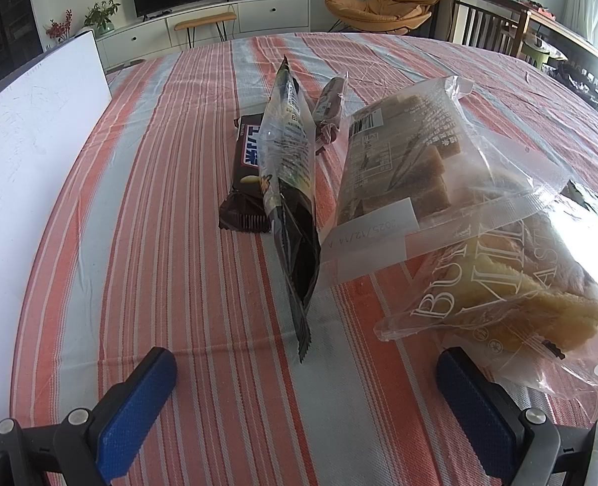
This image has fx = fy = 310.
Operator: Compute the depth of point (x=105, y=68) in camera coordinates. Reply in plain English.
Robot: Measured from the camera, point (x=105, y=68) is 194.2 cm away.
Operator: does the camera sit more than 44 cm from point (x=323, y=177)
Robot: no
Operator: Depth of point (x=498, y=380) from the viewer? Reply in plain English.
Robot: In camera coordinates, point (x=498, y=380) has a depth of 9.8 cm.
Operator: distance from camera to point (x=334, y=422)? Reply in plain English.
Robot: Point (x=334, y=422) sits 9.4 cm from the camera.
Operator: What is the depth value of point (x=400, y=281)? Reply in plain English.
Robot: From where the picture was taken, point (x=400, y=281) is about 13.1 cm away.
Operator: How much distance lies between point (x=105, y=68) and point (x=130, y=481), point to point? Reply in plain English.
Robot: Taking depth into account, point (x=105, y=68) and point (x=130, y=481) are 293.8 cm apart.
